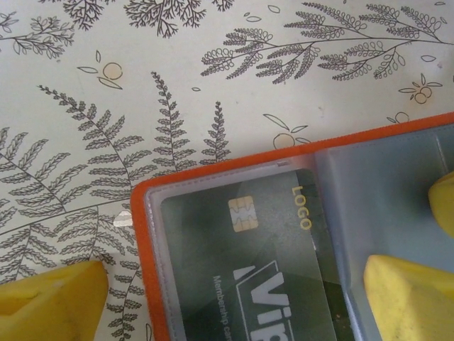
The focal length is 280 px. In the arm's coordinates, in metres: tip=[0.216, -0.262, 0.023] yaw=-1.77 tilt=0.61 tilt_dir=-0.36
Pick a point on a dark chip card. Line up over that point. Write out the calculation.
Dark chip card: pixel (252, 261)
Going straight down, the gripper lands at: (234, 272)
Offset right in the image ≈ 0.006 m
Offset up in the image ≈ 0.003 m
Image right, in the arm's axes = (cos(yaw), sin(yaw)) = (cos(-1.77), sin(-1.77)) = (-0.198, -0.980)
Image up, in the arm's axes = (-sin(yaw), cos(yaw)) = (0.980, -0.198)
Move = offset right · image right + offset up · image up = 0.006 · (-0.198, -0.980) + 0.003 · (0.980, -0.198) = (0.002, -0.006) m
Target = tip + move = (0.216, -0.262) + (0.002, -0.006) = (0.218, -0.268) m
Length of the move = √(0.002² + (-0.006)²) = 0.006 m
Lined up before the move (within 0.02 m)? 0.006 < 0.02, so yes
